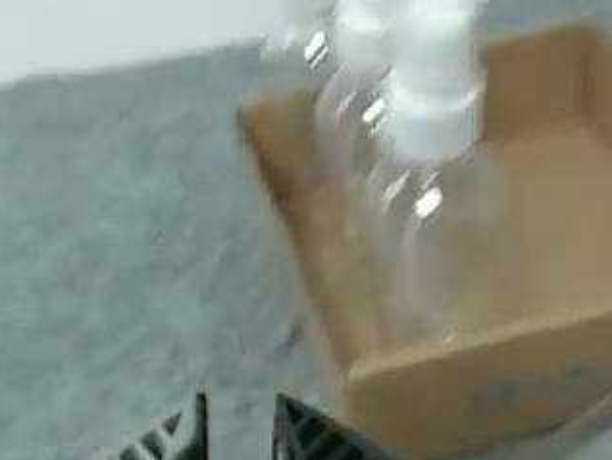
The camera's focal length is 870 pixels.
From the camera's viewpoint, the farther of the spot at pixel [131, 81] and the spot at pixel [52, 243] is the spot at pixel [131, 81].
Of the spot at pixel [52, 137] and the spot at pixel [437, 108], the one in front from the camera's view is the spot at pixel [437, 108].
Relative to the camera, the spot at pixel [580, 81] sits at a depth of 18 in.
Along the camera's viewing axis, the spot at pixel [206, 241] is 17 in out.
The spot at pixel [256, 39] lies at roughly 22 in from the camera.
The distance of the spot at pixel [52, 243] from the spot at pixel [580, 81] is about 11 in.
